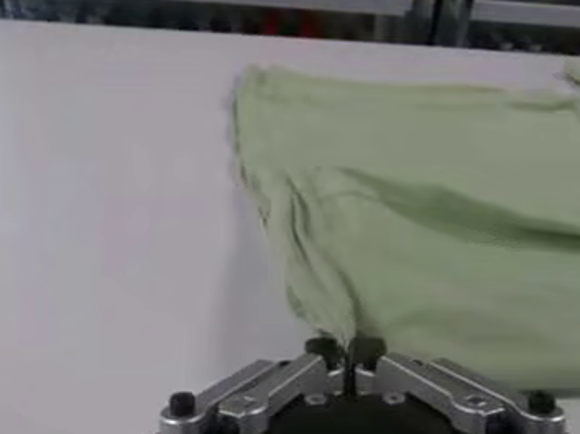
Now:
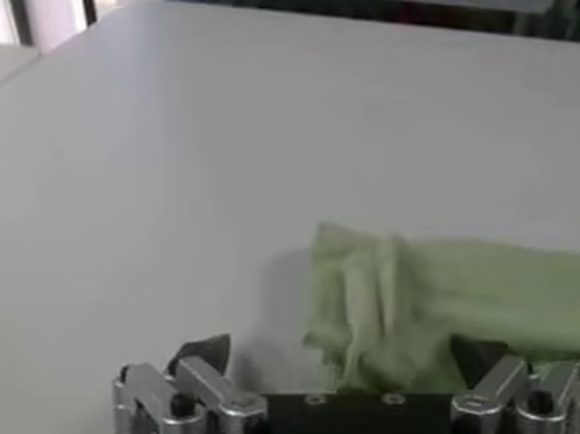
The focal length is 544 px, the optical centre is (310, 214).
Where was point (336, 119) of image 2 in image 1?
[214, 157]
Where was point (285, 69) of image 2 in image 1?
[144, 98]
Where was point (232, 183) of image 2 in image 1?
[91, 263]
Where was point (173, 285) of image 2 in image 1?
out of view
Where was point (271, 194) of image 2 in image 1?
[146, 273]
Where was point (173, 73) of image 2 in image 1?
out of view
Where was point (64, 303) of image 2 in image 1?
out of view
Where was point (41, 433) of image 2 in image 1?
out of view
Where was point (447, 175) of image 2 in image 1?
[356, 216]
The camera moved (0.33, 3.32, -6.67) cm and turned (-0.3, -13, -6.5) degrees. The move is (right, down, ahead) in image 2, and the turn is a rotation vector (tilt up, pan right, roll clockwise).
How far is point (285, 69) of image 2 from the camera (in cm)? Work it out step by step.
Same point in image 1: (144, 98)
Lens distortion: small
Without the rotation = (144, 98) rotated by (0.3, 13, 6.5) degrees = (285, 89)
Parallax in y = 89 - 69 = 20 px
Pixels from centre = 89 - 214 = -125 px
Depth = (focal length * move down - pixels from centre * move ahead) / parallax = (544 * 3.32 - (-125) * (-6.67)) / 20 = (1806.08 - 833.75) / 20 = 972.33 / 20 = 48.6 cm
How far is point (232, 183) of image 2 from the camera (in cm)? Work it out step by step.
Same point in image 1: (91, 263)
Lens distortion: small
Without the rotation = (91, 263) rotated by (0.3, 13, 6.5) degrees = (221, 240)
Parallax in y = 240 - 183 = 57 px
Pixels from centre = 240 - 214 = 26 px
Depth = (focal length * move down - pixels from centre * move ahead) / parallax = (544 * 3.32 - 26 * (-6.67)) / 57 = (1806.08 - (-173.42)) / 57 = 1979.5 / 57 = 34.7 cm
